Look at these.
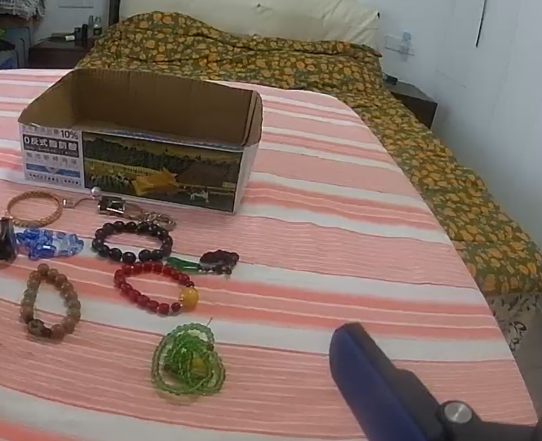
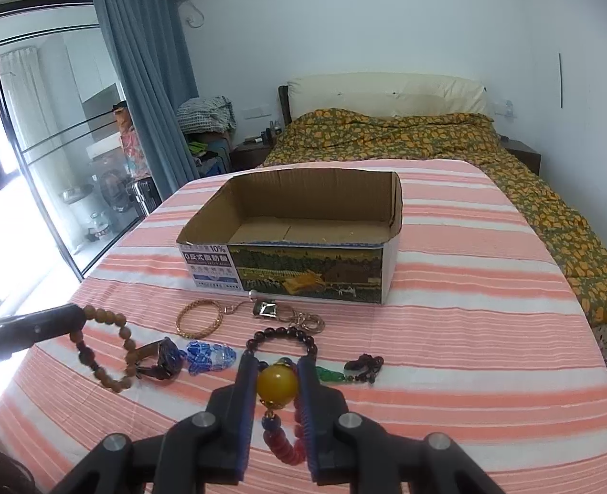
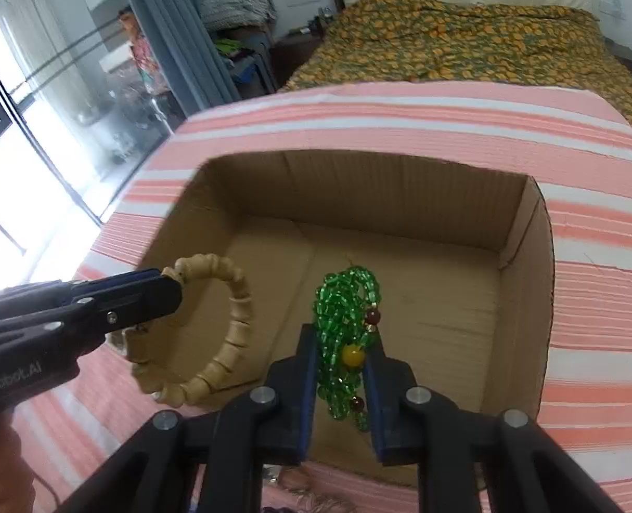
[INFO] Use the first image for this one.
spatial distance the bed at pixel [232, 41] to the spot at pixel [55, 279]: 220 centimetres
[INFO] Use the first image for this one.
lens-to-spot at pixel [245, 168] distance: 46 centimetres
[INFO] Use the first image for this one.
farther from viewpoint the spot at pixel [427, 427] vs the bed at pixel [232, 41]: the bed at pixel [232, 41]
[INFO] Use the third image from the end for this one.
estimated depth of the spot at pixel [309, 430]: 28 centimetres
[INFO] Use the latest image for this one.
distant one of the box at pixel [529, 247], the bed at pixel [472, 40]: the bed
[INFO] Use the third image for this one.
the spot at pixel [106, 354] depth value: 30 centimetres
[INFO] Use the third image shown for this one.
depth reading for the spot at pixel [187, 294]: 29 centimetres
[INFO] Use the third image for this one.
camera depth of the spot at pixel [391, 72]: 116 centimetres
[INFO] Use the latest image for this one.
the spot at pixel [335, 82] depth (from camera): 119 centimetres
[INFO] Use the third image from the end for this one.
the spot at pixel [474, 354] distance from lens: 37 centimetres
